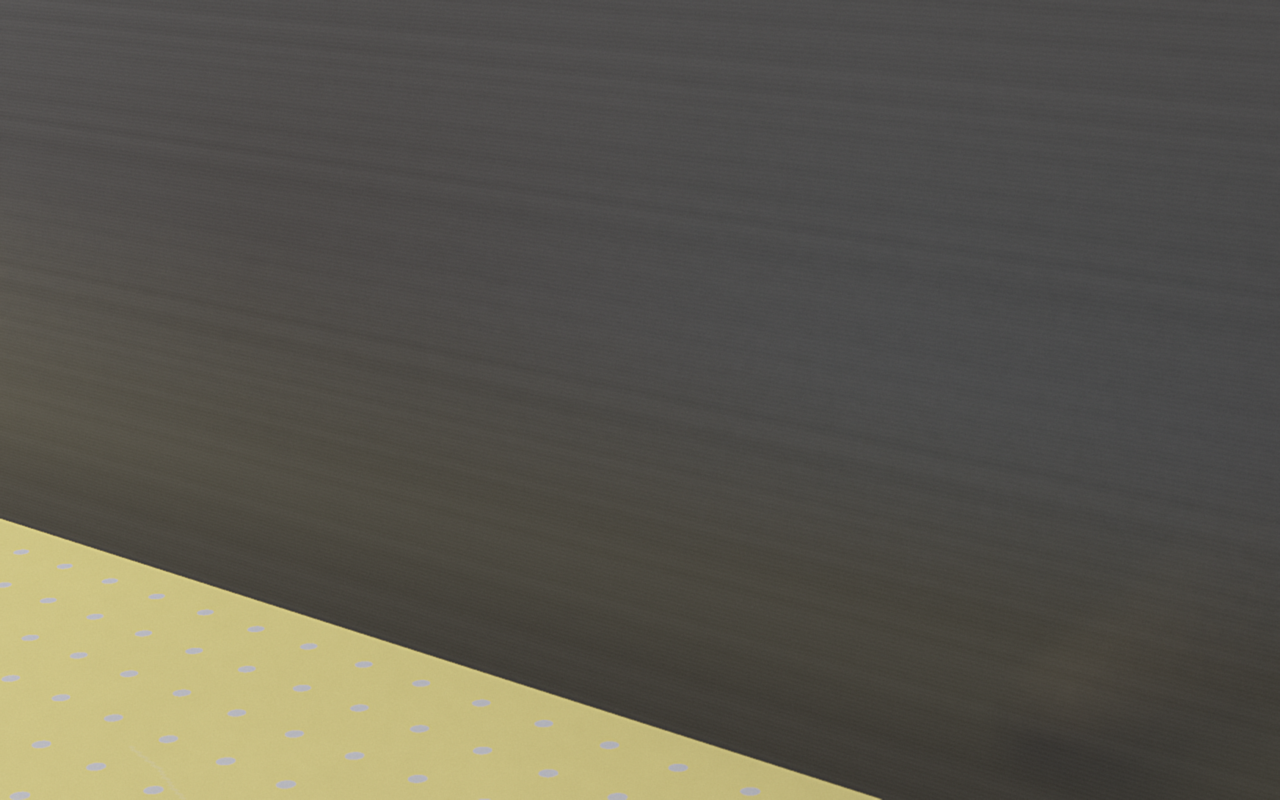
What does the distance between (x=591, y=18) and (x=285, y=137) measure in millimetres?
71

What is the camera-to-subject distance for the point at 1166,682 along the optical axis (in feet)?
1.008

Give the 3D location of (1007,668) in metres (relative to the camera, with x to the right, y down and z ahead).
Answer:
(0.048, 0.035, 0.323)

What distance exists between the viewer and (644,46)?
1.124 feet

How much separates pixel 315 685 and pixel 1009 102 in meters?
0.151

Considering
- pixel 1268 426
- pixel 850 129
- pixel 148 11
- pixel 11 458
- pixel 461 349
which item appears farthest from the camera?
pixel 11 458

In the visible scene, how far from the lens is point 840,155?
0.324 m

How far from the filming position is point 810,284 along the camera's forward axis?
0.332 meters

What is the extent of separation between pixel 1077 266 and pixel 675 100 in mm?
67

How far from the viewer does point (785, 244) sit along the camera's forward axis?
33.3cm

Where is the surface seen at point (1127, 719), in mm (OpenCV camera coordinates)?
(62, 41, 312)

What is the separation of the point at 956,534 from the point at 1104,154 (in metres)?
0.056

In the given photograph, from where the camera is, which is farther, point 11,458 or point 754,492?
point 11,458

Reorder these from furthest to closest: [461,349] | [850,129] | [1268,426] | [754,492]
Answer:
1. [461,349]
2. [754,492]
3. [850,129]
4. [1268,426]

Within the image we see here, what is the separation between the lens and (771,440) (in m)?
0.342

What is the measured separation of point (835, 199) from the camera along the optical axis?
0.326 metres

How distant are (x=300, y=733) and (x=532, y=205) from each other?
8.6 centimetres

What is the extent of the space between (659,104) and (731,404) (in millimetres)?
43

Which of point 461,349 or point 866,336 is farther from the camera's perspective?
point 461,349

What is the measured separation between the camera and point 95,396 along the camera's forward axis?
1.463 ft

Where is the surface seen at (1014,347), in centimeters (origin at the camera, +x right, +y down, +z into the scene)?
(4.8, -0.7, 31.2)

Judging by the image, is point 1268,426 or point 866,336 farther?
point 866,336

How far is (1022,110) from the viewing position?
304 mm
